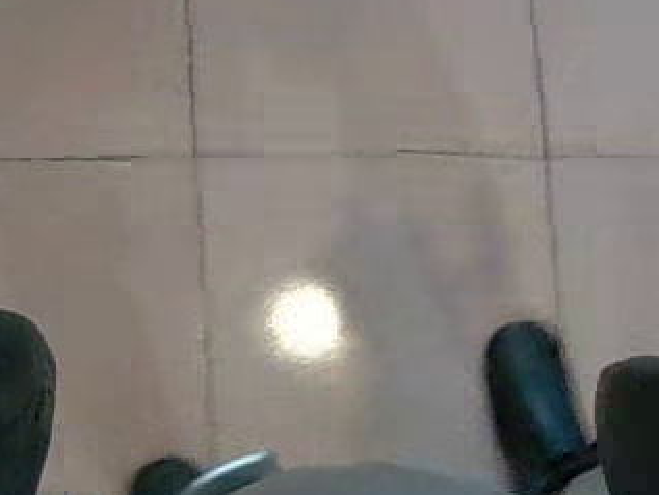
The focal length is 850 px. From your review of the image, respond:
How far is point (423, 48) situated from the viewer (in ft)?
2.21

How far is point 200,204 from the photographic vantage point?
0.61 meters

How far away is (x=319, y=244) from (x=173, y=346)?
0.430ft

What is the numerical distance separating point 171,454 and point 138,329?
91 mm

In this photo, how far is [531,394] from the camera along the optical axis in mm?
650

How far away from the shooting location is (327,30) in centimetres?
65.9

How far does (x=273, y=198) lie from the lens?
0.63 meters

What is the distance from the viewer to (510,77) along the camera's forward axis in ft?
2.26

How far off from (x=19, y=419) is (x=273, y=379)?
0.53 metres

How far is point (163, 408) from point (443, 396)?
21.0cm

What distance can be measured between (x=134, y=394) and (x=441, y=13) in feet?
1.23

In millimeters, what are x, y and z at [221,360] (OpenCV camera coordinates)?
(-78, 82, 602)

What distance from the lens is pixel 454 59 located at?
2.226 ft

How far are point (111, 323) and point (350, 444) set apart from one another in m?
0.19

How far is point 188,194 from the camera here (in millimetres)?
614

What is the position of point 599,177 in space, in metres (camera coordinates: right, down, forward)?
(0.212, -0.054, 0.693)

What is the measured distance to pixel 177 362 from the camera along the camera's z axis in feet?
1.95

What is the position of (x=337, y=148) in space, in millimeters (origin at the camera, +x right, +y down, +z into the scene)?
(5, -73, 646)
